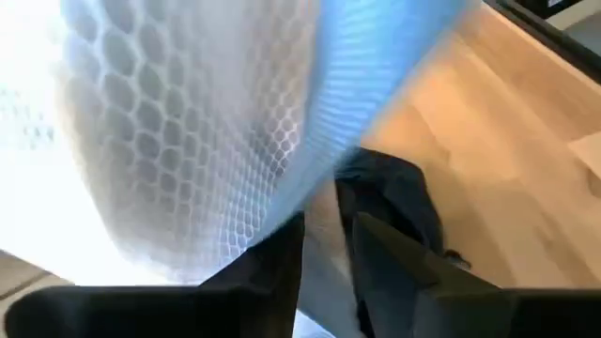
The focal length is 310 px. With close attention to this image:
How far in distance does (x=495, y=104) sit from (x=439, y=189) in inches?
4.45

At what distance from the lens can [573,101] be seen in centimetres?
27.8

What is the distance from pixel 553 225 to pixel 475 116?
0.444ft

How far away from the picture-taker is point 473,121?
1.058ft

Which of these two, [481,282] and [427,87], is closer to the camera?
[481,282]

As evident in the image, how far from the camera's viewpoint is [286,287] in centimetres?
6.7

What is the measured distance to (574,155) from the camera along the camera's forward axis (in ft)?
0.833

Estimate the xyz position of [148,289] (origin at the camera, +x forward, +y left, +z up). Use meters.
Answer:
(0.034, 0.017, -0.013)

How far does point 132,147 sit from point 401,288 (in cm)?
8.1

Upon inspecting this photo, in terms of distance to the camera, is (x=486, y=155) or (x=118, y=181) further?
(x=486, y=155)

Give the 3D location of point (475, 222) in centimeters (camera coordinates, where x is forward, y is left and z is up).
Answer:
(26.7, -15.3, -4.5)

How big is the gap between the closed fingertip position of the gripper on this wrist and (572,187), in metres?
0.246

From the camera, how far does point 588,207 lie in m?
0.229

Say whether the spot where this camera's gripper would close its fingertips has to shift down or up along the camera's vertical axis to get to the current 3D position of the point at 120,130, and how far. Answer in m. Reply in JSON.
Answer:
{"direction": "up", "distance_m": 0.030}

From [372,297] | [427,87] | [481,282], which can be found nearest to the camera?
[481,282]

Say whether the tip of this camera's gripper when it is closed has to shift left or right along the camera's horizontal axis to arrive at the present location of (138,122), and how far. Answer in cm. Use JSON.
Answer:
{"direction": "left", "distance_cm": 5.5}

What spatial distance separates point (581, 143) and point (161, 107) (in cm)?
32.6

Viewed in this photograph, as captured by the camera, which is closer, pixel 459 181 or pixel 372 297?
pixel 372 297

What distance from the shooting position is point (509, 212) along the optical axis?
0.841 ft

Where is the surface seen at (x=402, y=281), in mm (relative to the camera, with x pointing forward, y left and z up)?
(68, -22, -25)

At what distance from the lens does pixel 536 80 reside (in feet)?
1.015

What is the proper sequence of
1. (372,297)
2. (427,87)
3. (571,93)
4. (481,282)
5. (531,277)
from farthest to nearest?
(427,87)
(571,93)
(531,277)
(372,297)
(481,282)

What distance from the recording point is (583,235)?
0.728 ft

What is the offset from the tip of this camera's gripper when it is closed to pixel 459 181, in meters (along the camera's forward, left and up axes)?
(0.185, -0.142, 0.009)

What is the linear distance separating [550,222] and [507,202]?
33 millimetres

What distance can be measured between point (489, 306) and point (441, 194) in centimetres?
27.8

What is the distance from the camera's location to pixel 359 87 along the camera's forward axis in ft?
0.362
